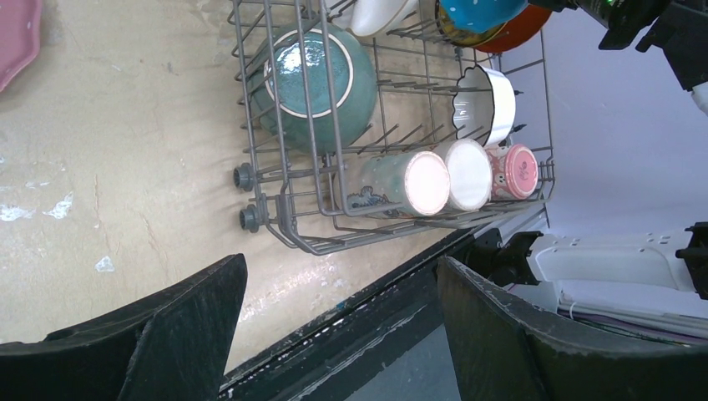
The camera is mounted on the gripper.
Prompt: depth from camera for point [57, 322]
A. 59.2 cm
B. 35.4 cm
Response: B

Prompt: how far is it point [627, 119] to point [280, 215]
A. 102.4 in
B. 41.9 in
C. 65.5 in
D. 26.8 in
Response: D

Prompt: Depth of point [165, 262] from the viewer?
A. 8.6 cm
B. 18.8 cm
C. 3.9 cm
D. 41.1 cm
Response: D

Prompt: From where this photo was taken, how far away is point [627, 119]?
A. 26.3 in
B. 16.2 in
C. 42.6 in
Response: A

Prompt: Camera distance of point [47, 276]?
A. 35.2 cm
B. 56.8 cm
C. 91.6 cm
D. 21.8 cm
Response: A

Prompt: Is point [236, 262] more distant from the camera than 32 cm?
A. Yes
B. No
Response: B

